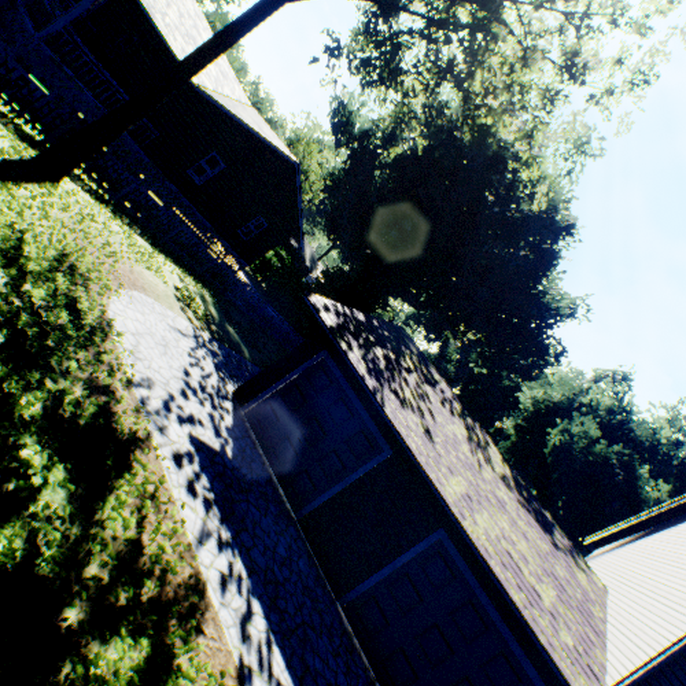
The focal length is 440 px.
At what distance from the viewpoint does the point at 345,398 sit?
1221 centimetres

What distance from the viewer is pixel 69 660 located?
419cm

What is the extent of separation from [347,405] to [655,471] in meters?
47.1

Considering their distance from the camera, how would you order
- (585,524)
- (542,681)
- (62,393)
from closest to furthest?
1. (62,393)
2. (542,681)
3. (585,524)

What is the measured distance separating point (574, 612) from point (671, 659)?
6.24 feet

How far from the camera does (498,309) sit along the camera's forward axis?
4016cm

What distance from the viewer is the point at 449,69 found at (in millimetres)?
11270

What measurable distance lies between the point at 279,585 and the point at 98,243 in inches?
349

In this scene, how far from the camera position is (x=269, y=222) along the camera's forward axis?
992 inches

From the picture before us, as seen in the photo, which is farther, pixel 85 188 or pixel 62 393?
pixel 85 188

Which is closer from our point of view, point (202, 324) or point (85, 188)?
point (85, 188)

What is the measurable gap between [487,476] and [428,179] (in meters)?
26.4

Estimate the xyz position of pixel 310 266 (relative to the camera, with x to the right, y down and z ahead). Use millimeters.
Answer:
(-4588, -11043, 62453)

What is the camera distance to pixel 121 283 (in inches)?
411

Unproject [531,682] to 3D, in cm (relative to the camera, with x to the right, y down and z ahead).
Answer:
(382, 685, 928)

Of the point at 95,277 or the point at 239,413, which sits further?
the point at 239,413

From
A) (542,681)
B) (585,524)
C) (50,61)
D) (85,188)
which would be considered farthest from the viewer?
(585,524)

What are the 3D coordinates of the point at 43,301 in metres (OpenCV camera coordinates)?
(-4.95, -0.71, 7.20)

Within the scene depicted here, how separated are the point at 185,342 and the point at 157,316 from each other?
1.12m

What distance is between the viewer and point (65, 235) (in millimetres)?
9303

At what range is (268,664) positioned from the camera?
6.82m

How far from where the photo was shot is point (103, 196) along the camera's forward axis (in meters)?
13.4

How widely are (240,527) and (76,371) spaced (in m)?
4.18
